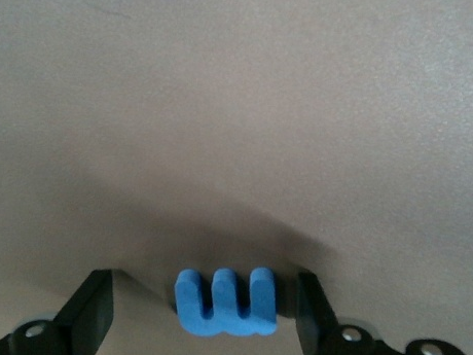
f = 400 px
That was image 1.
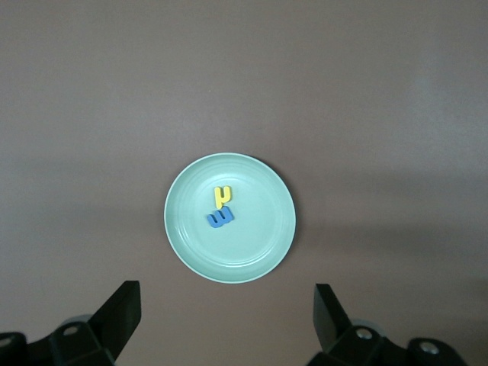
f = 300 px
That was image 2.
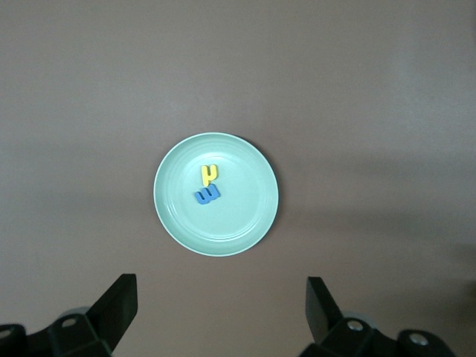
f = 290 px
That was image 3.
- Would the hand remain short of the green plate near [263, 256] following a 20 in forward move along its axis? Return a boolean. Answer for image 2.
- false
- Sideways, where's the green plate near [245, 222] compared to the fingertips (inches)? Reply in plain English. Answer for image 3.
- Roughly 0.7 in right.
